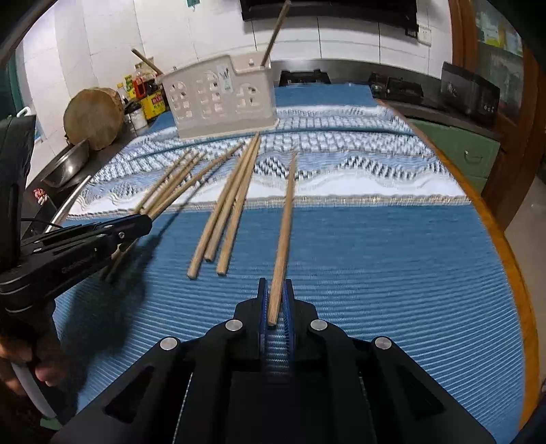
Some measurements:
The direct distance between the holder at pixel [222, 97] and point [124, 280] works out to 29.5 centimeters.
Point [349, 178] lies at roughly 21.5 centimeters from the camera.
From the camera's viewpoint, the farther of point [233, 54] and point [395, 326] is point [233, 54].
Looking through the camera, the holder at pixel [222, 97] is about 28.1 centimeters away.
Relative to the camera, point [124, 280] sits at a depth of 16.4 centimeters.
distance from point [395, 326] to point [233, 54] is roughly 43.1 centimeters
